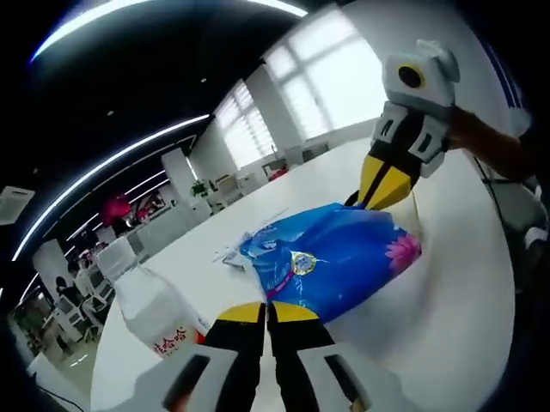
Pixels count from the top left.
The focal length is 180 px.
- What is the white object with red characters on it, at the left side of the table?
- It is a bottle with a white body and red lettering.
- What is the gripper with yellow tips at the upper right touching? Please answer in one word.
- Packet
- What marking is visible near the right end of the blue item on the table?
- A pink flower is printed near its right end.
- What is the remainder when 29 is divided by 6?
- The remainder is 5.
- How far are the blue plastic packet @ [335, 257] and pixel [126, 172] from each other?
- 20.0 feet
